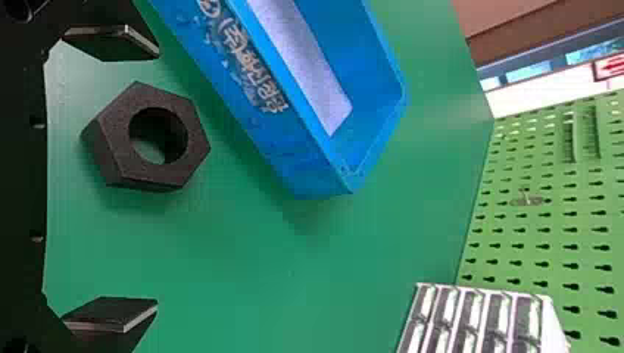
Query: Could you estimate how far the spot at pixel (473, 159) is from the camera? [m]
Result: Around 0.970 m
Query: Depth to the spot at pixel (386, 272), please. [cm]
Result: Around 57.6 cm
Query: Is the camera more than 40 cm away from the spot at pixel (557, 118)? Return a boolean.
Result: True
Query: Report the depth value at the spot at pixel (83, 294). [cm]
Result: Around 25.9 cm
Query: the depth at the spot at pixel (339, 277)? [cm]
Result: Around 48.7 cm
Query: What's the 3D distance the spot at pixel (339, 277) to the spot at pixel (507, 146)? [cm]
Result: Around 85.7 cm
